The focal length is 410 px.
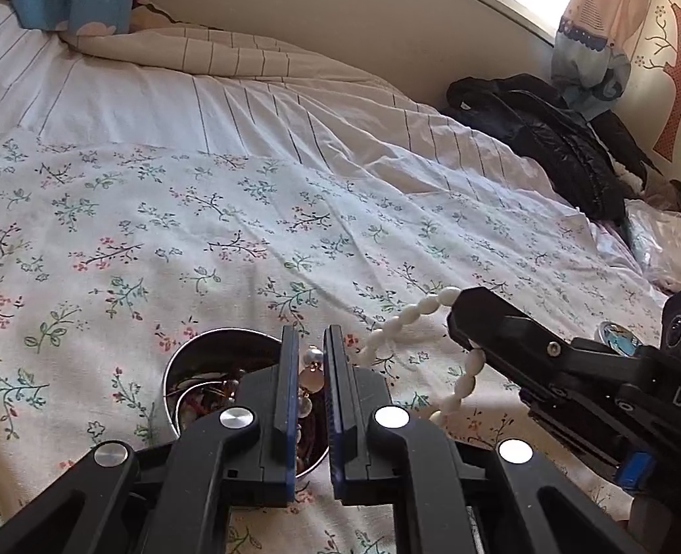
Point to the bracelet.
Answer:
(412, 318)

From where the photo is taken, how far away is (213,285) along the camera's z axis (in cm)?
29.9

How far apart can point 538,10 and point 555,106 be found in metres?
0.469

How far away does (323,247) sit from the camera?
403 millimetres

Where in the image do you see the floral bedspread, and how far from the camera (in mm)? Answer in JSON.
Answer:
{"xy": [12, 256], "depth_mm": 234}

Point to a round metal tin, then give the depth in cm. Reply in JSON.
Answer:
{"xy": [202, 345], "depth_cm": 22.2}

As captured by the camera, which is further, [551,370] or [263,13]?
[263,13]

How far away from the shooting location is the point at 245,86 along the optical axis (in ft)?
2.283

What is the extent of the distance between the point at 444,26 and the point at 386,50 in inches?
8.28

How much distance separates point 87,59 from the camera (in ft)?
1.925

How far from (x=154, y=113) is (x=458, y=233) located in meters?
0.483

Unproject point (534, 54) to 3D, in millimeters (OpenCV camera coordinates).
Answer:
(697, -743, 1135)

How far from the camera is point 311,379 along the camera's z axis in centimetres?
14.1

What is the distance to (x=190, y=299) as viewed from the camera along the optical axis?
28.0 cm

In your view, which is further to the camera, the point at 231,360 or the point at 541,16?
the point at 541,16

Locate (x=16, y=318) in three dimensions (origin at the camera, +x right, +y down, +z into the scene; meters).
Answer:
(-0.205, 0.033, 0.197)

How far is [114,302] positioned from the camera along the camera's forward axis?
243 mm

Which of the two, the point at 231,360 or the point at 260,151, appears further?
the point at 260,151

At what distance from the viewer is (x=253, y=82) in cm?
72.1

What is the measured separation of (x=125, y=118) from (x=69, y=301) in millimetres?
384
